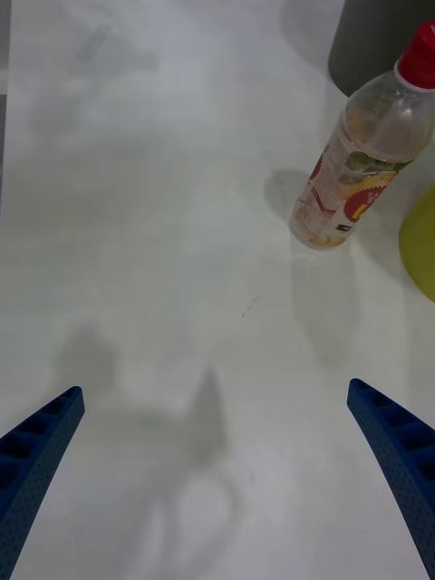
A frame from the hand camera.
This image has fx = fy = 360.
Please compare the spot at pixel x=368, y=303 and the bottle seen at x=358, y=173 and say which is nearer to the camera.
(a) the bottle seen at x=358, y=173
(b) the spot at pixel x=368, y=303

a

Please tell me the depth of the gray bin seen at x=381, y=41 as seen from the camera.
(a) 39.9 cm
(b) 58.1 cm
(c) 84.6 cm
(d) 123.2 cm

a

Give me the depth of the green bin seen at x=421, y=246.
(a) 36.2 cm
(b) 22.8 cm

a

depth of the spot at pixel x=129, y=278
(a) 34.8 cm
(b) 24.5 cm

a

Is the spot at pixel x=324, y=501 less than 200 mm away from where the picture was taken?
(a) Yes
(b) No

b

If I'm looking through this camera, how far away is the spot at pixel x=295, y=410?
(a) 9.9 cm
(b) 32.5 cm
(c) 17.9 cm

b

